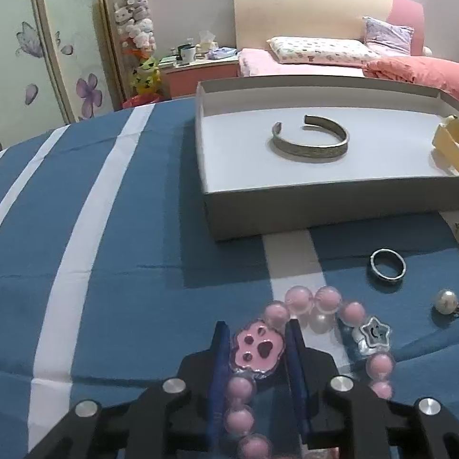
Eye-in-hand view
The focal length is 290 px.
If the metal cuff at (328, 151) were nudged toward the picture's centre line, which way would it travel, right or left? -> Left.
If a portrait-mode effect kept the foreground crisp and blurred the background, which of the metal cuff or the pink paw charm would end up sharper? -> The pink paw charm.
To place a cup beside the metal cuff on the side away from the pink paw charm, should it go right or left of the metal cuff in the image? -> Right.
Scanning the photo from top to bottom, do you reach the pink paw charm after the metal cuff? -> Yes.
